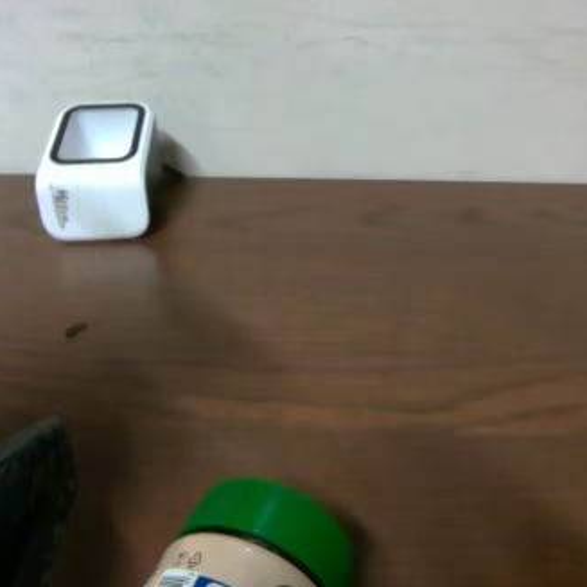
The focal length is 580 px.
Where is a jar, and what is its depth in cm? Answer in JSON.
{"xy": [262, 539], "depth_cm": 19.5}
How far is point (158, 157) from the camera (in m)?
0.57
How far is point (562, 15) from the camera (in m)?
0.53
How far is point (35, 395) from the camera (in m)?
0.34
